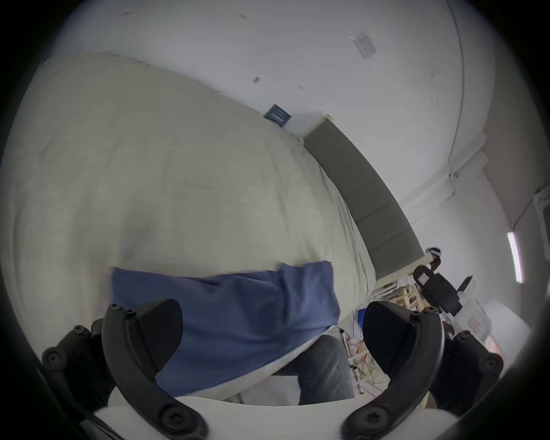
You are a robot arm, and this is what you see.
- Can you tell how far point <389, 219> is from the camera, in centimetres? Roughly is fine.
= 70
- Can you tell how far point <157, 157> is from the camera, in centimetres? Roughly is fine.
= 25
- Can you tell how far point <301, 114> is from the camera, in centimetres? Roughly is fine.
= 107
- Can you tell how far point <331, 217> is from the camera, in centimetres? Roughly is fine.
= 70
